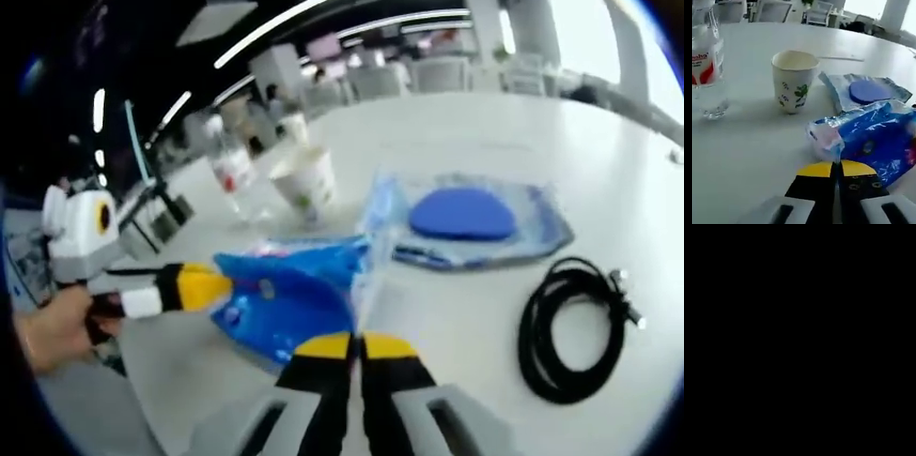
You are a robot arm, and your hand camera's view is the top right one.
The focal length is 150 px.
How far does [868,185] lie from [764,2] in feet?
5.38

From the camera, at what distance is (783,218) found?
0.06 meters

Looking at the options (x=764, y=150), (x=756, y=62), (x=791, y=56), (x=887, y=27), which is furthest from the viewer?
(x=887, y=27)

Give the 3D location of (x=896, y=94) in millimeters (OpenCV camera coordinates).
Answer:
(221, -39, 305)

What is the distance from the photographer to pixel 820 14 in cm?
265.9

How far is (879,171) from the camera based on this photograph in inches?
5.01

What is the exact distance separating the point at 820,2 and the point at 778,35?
2.77 metres

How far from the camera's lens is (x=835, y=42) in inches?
23.79

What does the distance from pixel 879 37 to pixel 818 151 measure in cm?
280.1

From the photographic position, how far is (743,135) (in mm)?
193

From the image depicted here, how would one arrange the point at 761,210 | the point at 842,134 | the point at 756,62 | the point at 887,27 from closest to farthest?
1. the point at 761,210
2. the point at 842,134
3. the point at 756,62
4. the point at 887,27

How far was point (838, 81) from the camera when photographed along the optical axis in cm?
30.5

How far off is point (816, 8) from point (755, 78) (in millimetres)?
3132

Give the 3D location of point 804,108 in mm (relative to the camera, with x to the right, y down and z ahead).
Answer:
(2, -6, 250)

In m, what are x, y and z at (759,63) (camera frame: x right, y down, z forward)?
(-0.119, -0.119, 0.353)

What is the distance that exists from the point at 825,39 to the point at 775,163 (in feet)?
1.97

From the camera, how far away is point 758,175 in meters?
0.15

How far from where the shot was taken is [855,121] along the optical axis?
0.15 metres

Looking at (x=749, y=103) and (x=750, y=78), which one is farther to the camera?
(x=750, y=78)

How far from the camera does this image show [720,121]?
20.3 cm

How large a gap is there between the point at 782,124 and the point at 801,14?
10.068 ft

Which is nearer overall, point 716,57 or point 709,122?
point 716,57

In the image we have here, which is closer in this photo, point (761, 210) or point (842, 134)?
point (761, 210)
